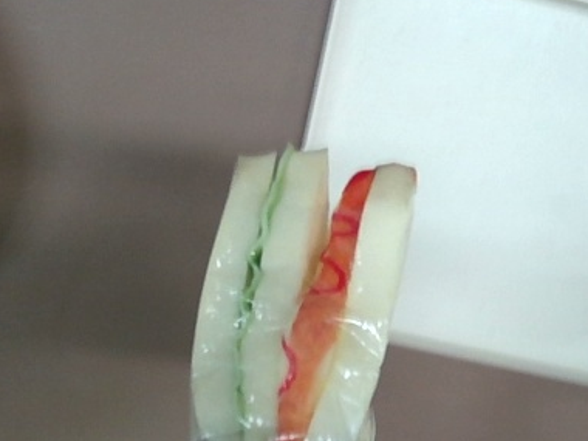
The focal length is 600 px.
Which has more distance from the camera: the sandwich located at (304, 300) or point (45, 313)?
Point (45, 313)
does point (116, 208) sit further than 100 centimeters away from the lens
No
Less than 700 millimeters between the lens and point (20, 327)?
Yes
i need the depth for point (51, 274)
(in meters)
Roughly 0.471 meters
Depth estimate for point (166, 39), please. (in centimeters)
Roughly 41.8 centimeters
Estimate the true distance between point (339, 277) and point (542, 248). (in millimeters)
Roughly 329 millimeters
